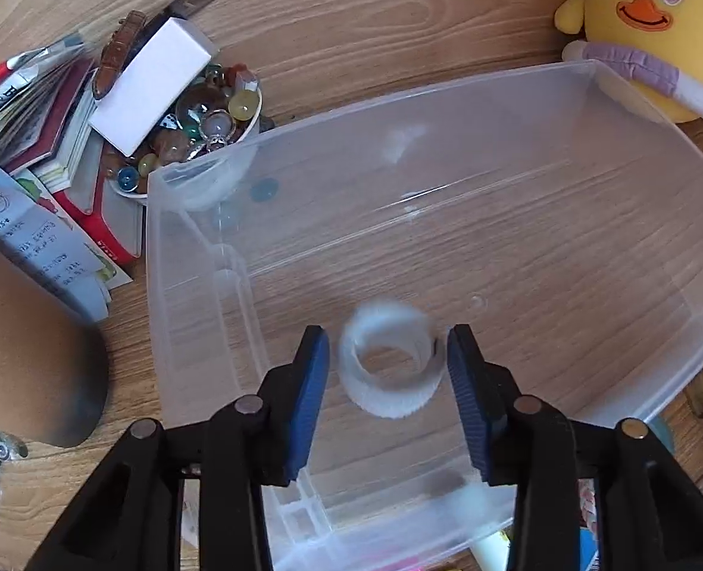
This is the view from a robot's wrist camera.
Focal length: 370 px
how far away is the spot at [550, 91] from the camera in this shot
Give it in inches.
Around 6.4 in
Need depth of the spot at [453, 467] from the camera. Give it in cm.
Around 14.2 cm
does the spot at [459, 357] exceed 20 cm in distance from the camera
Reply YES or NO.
NO
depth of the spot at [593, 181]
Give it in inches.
Around 7.9 in
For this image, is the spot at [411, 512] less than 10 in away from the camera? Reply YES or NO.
YES
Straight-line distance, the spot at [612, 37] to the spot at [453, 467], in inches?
Around 12.4 in
